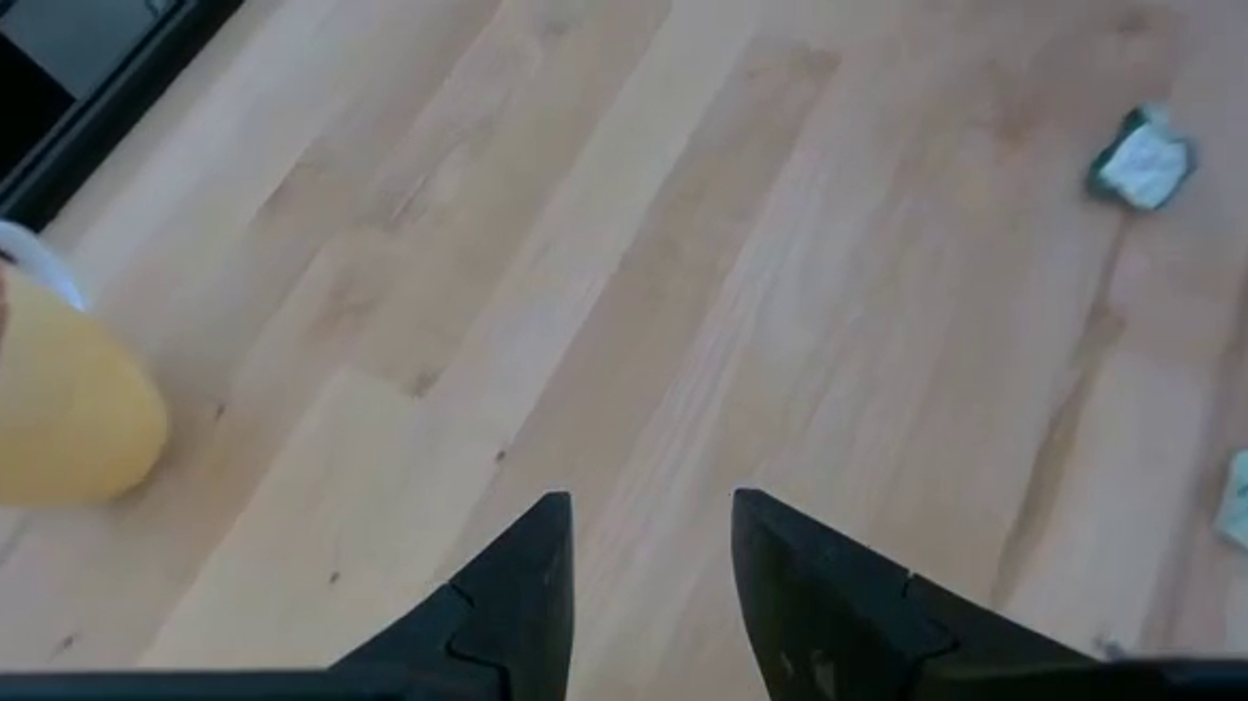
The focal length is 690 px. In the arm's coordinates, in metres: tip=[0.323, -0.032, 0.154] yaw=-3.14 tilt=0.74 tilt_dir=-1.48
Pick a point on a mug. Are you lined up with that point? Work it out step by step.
Mug: at (28, 404)
Spot straight below the gripper: (646, 604)
Offset right in the image: about -0.210 m
Offset up in the image: about 0.061 m
Image right, in the arm's axes = (cos(yaw), sin(yaw)) = (cos(-3.14), sin(-3.14)) = (-1.000, -0.002)
Image up, in the arm's axes = (-sin(yaw), cos(yaw)) = (0.002, -1.000)
Move = offset right * image right + offset up * image up = -0.210 * (-1.000, -0.002) + 0.061 * (0.002, -1.000) = (0.210, -0.061) m
Target = tip + move = (0.323, -0.032) + (0.210, -0.061) = (0.533, -0.093) m
Length of the move = sqrt(0.210^2 + (-0.061)^2) = 0.219 m
Lined up (within 0.02 m)? 0.219 >= 0.02, so no
